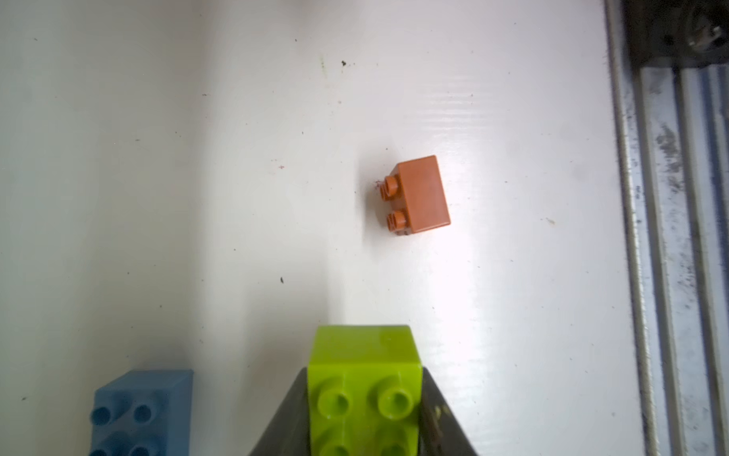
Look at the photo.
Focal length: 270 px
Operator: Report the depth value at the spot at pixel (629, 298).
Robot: roughly 16.3 cm
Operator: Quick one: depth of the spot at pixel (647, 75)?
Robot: roughly 17.4 cm
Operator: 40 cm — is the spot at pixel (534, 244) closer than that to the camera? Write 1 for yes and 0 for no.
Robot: 1
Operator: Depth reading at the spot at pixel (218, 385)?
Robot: roughly 13.7 cm
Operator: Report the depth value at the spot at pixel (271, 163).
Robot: roughly 14.7 cm
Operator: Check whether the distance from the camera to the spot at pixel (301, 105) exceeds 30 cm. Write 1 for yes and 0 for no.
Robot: 0
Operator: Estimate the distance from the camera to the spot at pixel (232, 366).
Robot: roughly 13.8 cm
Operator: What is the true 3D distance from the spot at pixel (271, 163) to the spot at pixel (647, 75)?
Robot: roughly 24.4 cm
